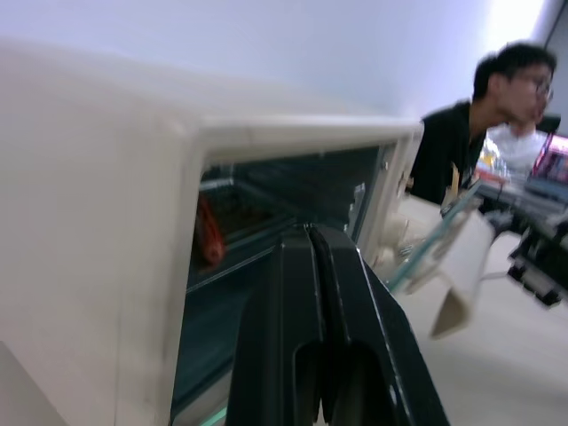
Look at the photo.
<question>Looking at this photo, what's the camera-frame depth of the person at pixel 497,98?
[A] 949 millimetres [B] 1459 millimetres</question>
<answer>[A]</answer>
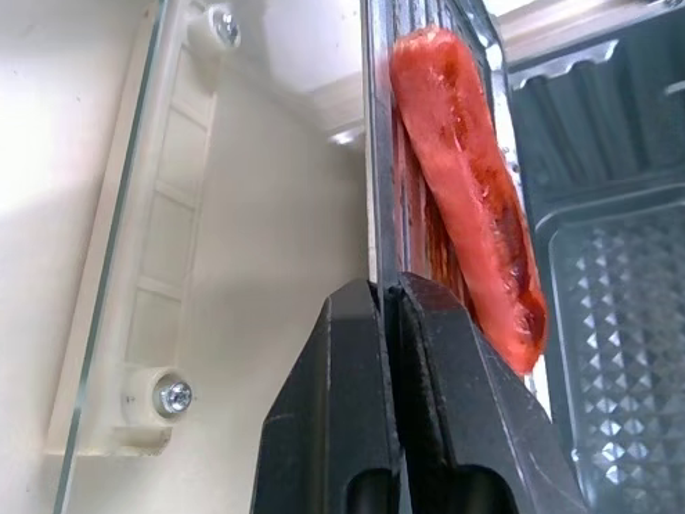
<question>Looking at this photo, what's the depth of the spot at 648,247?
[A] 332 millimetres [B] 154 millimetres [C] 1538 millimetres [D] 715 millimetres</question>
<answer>[A]</answer>
